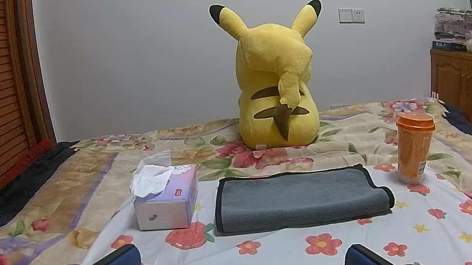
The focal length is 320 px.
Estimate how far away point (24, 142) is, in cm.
80.7
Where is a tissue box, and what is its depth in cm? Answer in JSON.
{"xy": [169, 209], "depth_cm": 50.1}
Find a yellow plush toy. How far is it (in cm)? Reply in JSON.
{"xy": [279, 113], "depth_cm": 82.0}
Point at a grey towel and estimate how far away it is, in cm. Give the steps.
Location: (288, 199)
Edges: (215, 207), (390, 189)
Apparent size = sqrt((390 - 215)**2 + (207 - 189)**2) = 176 px
Physical size ~ 30.2 cm
Distance = focal length * physical size / apparent size = 320 * 30.2 / 176 = 54.9 cm
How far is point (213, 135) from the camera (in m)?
1.044
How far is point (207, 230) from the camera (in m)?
0.503
